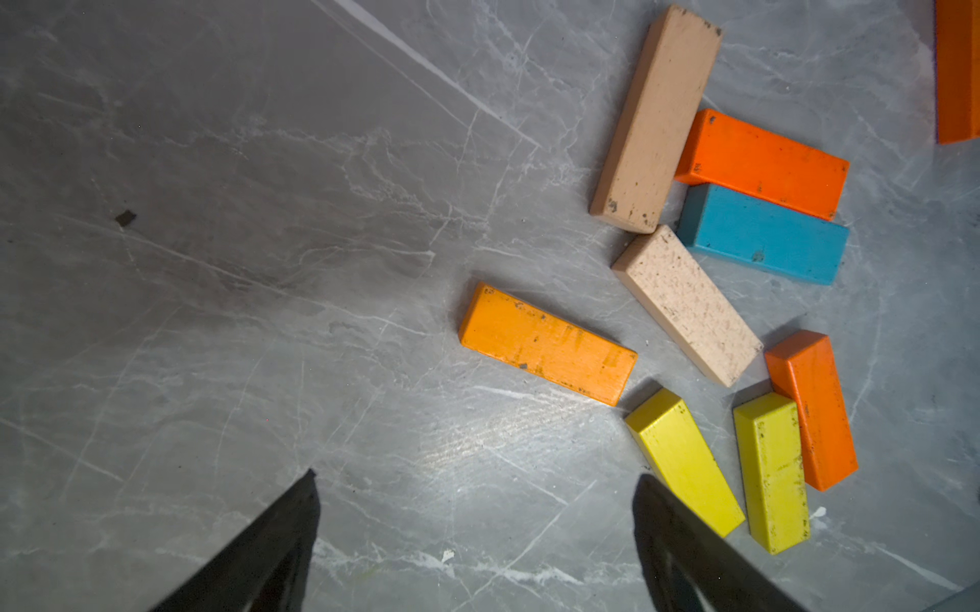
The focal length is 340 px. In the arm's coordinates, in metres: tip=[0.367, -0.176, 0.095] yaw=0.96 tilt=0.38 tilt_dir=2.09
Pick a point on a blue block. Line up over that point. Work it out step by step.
Blue block: pixel (740, 228)
Where the gripper would land: (453, 388)
Offset right in the picture ≈ 0.140 m
Offset up in the picture ≈ 0.074 m
Picture right, in the arm's axes = (cos(yaw), sin(yaw)) = (cos(0.96), sin(0.96)) = (0.574, 0.819)
Picture up, in the arm's axes = (-sin(yaw), cos(yaw)) = (-0.819, 0.574)
Move = offset right × picture right + offset up × picture up = 0.140 × (0.574, 0.819) + 0.074 × (-0.819, 0.574) = (0.020, 0.157) m
Target = tip + move = (0.367, -0.176) + (0.020, 0.157) = (0.387, -0.019) m
Distance to move = √(0.020² + 0.157²) = 0.158 m
Lined up to begin with (within 0.02 m)? 0.158 ≥ 0.02, so no
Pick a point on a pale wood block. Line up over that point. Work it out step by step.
Pale wood block: pixel (658, 271)
Where the gripper would land: (453, 388)
Offset right in the picture ≈ 0.097 m
Offset up in the picture ≈ 0.055 m
Picture right, in the arm's axes = (cos(yaw), sin(yaw)) = (cos(0.96), sin(0.96)) = (0.574, 0.819)
Picture up, in the arm's axes = (-sin(yaw), cos(yaw)) = (-0.819, 0.574)
Move = offset right × picture right + offset up × picture up = 0.097 × (0.574, 0.819) + 0.055 × (-0.819, 0.574) = (0.011, 0.111) m
Target = tip + move = (0.367, -0.176) + (0.011, 0.111) = (0.378, -0.065) m
Distance to move = √(0.011² + 0.111²) = 0.112 m
Lined up to begin with (within 0.02 m)? 0.112 ≥ 0.02, so no
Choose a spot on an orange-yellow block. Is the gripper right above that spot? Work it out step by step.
Orange-yellow block: pixel (508, 330)
Where the gripper would land: (453, 388)
Offset right in the picture ≈ 0.024 m
Offset up in the picture ≈ 0.030 m
Picture right, in the arm's axes = (cos(yaw), sin(yaw)) = (cos(0.96), sin(0.96)) = (0.574, 0.819)
Picture up, in the arm's axes = (-sin(yaw), cos(yaw)) = (-0.819, 0.574)
Move = offset right × picture right + offset up × picture up = 0.024 × (0.574, 0.819) + 0.030 × (-0.819, 0.574) = (-0.011, 0.037) m
Target = tip + move = (0.367, -0.176) + (-0.011, 0.037) = (0.356, -0.139) m
Distance to move = √((-0.011)² + 0.037²) = 0.039 m
Lined up (within 0.02 m)? 0.039 ≥ 0.02, so no
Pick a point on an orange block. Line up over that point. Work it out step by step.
Orange block: pixel (801, 358)
Where the gripper would land: (453, 388)
Offset right in the picture ≈ 0.188 m
Offset up in the picture ≈ 0.008 m
Picture right, in the arm's axes = (cos(yaw), sin(yaw)) = (cos(0.96), sin(0.96)) = (0.574, 0.819)
Picture up, in the arm's axes = (-sin(yaw), cos(yaw)) = (-0.819, 0.574)
Move = offset right × picture right + offset up × picture up = 0.188 × (0.574, 0.819) + 0.008 × (-0.819, 0.574) = (0.101, 0.159) m
Target = tip + move = (0.367, -0.176) + (0.101, 0.159) = (0.468, -0.017) m
Distance to move = √(0.101² + 0.159²) = 0.188 m
Lined up to begin with (within 0.02 m)? 0.188 ≥ 0.02, so no
